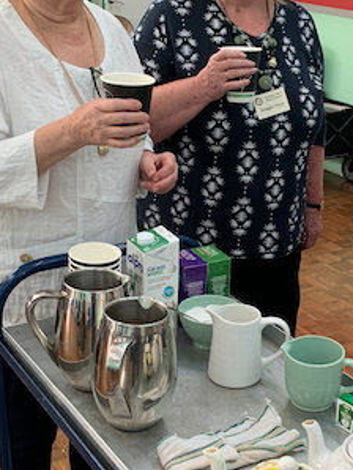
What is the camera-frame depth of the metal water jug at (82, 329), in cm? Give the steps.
Edge pixels: (116, 271), (74, 388)
Real span across the view ≈ 20.6 cm
Apparent span = sqrt((116 - 74)^2 + (388 - 271)^2) = 124 px
Focal length ≈ 750 px
Distance = focal length * real span / apparent span = 750 * 20.6 / 124 = 124.6 cm
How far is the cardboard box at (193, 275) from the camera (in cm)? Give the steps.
Edge pixels: (184, 249), (183, 300)
Real span across the view ≈ 10.0 cm
Apparent span = sqrt((184 - 183)^2 + (300 - 249)^2) = 51 px
Distance = focal length * real span / apparent span = 750 * 10.0 / 51 = 147.1 cm
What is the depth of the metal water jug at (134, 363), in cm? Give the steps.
Edge pixels: (140, 297), (130, 432)
Real span across the view ≈ 20.2 cm
Apparent span = sqrt((140 - 130)^2 + (432 - 297)^2) = 135 px
Distance = focal length * real span / apparent span = 750 * 20.2 / 135 = 112.2 cm
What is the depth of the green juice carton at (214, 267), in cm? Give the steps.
Edge pixels: (208, 245), (225, 296)
Real span across the view ≈ 10.8 cm
Apparent span = sqrt((225 - 208)^2 + (296 - 245)^2) = 54 px
Distance = focal length * real span / apparent span = 750 * 10.8 / 54 = 150.0 cm
